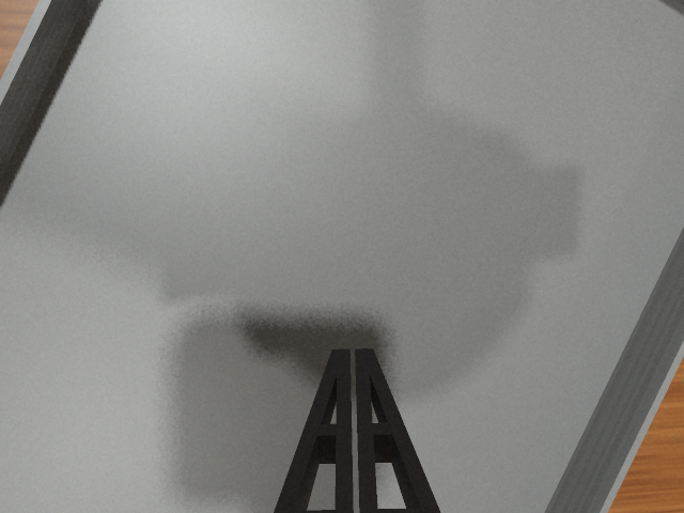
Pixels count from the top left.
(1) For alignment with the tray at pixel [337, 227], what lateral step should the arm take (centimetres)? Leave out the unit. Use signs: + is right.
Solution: -0.3
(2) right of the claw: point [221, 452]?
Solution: no
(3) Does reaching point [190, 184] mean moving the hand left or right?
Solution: left
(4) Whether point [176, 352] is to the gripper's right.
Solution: no
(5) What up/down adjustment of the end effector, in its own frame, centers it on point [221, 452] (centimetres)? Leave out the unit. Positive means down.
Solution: 6.4
